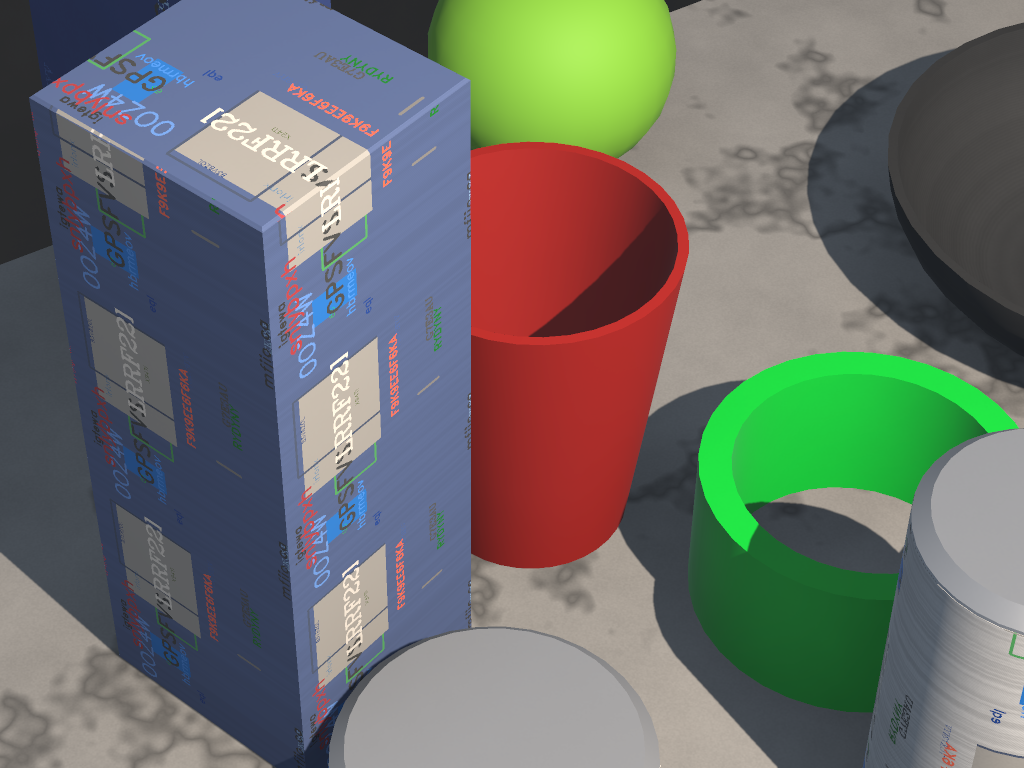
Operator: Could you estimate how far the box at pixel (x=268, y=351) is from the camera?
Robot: 53.9 cm
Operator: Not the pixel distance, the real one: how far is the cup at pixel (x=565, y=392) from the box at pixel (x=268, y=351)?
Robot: 12.8 cm
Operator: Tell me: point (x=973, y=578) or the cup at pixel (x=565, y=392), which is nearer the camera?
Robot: Point (x=973, y=578)
